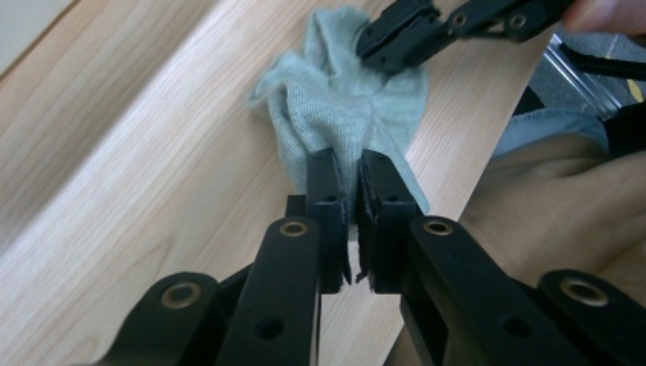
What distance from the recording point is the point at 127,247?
14.4 centimetres

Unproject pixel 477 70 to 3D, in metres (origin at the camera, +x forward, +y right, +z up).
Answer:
(0.208, 0.098, 0.071)

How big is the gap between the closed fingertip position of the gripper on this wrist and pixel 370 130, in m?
0.027

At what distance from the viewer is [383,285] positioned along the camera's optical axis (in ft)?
0.286

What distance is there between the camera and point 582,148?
0.979 feet

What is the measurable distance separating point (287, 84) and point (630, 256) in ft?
0.810

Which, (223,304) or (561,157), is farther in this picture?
(561,157)

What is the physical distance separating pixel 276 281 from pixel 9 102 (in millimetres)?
150

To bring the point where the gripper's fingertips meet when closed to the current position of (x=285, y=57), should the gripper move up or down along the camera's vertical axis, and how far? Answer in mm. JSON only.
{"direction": "up", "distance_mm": 69}

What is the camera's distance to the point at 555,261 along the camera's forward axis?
0.216 m

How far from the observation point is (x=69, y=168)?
0.457 ft

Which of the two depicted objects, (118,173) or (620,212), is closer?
(118,173)

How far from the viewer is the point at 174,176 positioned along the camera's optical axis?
15.2 centimetres

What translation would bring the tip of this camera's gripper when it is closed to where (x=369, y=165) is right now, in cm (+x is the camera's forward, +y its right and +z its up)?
(-1.4, 0.4, 1.3)

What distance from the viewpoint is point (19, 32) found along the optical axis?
5.32 inches

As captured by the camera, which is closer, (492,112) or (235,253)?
(235,253)

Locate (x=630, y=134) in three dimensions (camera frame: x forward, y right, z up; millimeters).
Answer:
(349, 326, 51)

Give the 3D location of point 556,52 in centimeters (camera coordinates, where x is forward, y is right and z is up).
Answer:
(119.4, 85.1, 47.6)

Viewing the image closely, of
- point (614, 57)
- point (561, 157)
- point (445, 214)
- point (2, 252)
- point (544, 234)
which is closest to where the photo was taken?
point (2, 252)

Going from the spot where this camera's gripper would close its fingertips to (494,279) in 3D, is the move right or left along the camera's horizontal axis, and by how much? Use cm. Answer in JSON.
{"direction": "right", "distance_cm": 2.1}

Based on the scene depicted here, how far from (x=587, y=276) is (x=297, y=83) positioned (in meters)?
0.097

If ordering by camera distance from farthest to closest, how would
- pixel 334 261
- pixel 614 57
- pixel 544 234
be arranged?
pixel 614 57, pixel 544 234, pixel 334 261

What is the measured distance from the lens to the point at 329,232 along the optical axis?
84 millimetres

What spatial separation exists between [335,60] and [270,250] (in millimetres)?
123

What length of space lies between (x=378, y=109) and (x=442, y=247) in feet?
0.394

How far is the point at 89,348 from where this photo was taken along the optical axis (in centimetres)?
13.7

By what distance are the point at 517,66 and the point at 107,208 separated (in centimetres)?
25.2
